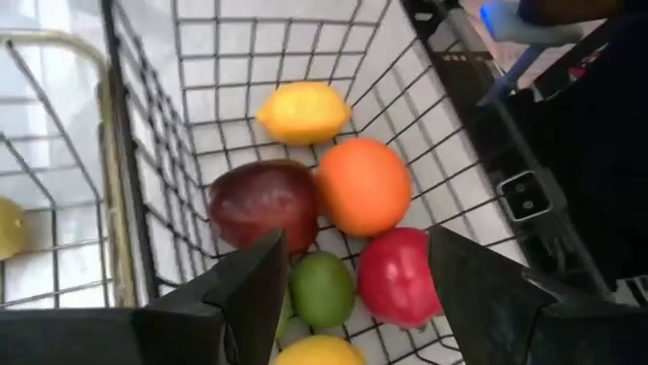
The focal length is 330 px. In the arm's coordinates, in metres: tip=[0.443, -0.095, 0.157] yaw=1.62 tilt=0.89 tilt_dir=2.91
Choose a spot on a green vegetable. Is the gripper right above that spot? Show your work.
Green vegetable: at (322, 290)
Going straight down, the gripper lands at: (274, 307)
Offset right in the image ≈ 0.023 m
Offset up in the image ≈ 0.007 m
Image right, in the arm's axes = (cos(yaw), sin(yaw)) = (cos(1.62), sin(1.62)) = (-0.049, 0.999)
Image up, in the arm's axes = (-sin(yaw), cos(yaw)) = (-0.999, -0.049)
Move = offset right × image right + offset up × image up = 0.023 × (-0.049, 0.999) + 0.007 × (-0.999, -0.049) = (-0.008, 0.023) m
New position = tip + move = (0.443, -0.095) + (-0.008, 0.023) = (0.435, -0.072) m
Length of the move = √((-0.008)² + 0.023²) = 0.024 m
Lined up (within 0.02 m)? 0.024 ≥ 0.02, so no
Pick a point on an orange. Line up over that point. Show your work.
Orange: at (362, 175)
Going straight down, the gripper lands at: (274, 307)
Offset right in the image ≈ 0.042 m
Offset up in the image ≈ 0.079 m
Image right, in the arm's axes = (cos(yaw), sin(yaw)) = (cos(1.62), sin(1.62)) = (-0.049, 0.999)
Image up, in the arm's axes = (-sin(yaw), cos(yaw)) = (-0.999, -0.049)
Move = offset right × image right + offset up × image up = 0.042 × (-0.049, 0.999) + 0.079 × (-0.999, -0.049) = (-0.081, 0.038) m
New position = tip + move = (0.443, -0.095) + (-0.081, 0.038) = (0.362, -0.057) m
Length of the move = √((-0.081)² + 0.038²) = 0.089 m
Already lined up (within 0.02 m)? 0.089 ≥ 0.02, so no
